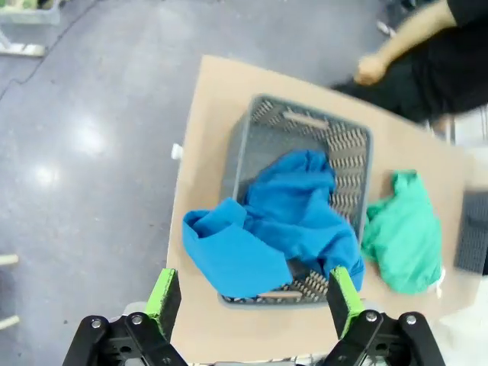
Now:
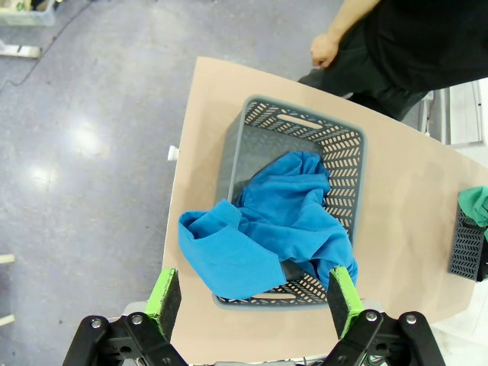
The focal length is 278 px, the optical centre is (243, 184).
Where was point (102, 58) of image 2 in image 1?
[106, 57]
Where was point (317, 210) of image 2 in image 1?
[323, 207]
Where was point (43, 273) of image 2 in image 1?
[47, 272]
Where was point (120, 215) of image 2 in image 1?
[125, 214]
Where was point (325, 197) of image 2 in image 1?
[331, 194]
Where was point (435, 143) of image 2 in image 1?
[441, 143]
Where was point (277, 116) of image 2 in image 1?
[283, 114]
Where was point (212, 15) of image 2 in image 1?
[216, 14]
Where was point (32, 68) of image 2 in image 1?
[37, 66]
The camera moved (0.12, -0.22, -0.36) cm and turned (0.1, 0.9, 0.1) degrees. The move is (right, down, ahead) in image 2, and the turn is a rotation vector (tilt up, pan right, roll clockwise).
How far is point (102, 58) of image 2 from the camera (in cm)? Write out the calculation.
Same point in image 1: (106, 57)
Lens distortion: too large to triangulate
Depth by eye: about 119.8 cm
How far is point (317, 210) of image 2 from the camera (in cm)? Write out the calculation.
Same point in image 1: (323, 207)
Lens distortion: small
Corrected for the turn = (323, 207) rotated by (-0.1, -0.9, -0.1) degrees = (318, 207)
Shift in y = 207 - 210 = -3 px, too small to triangulate
Depth by eye: about 41.9 cm
